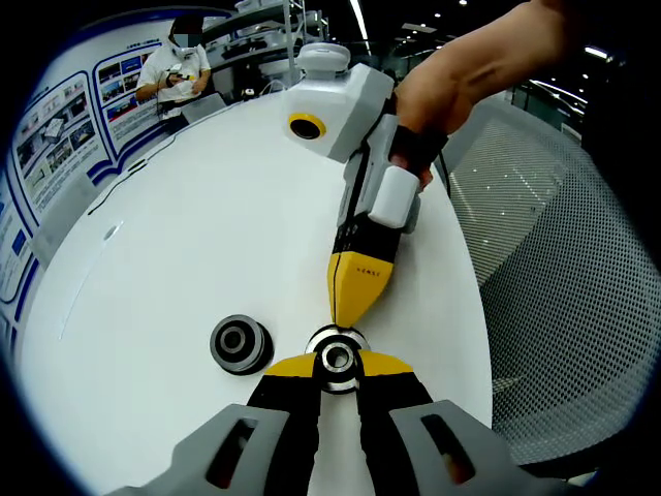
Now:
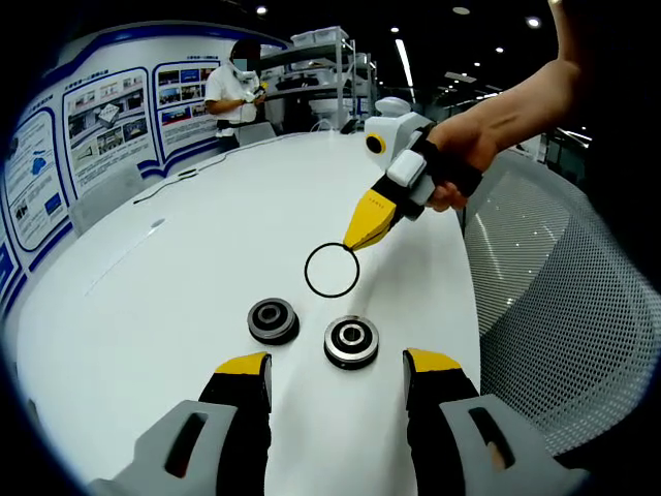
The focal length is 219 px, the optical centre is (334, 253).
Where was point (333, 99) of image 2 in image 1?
[283, 60]
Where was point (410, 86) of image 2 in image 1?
[365, 39]
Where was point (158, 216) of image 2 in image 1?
[111, 224]
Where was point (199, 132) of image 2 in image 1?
[148, 119]
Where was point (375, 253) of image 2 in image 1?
hidden
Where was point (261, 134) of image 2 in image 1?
[210, 107]
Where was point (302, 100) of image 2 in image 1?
[251, 65]
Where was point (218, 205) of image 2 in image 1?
[166, 198]
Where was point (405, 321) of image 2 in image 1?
[397, 321]
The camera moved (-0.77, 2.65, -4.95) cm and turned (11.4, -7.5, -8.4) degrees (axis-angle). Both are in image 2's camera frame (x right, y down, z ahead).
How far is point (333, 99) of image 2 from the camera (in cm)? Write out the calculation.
Same point in image 1: (283, 60)
Lens distortion: too large to triangulate
Depth ~ 219.5 cm
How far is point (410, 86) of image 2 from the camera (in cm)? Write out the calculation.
Same point in image 1: (365, 39)
Lens distortion: too large to triangulate
Depth ~ 338.4 cm
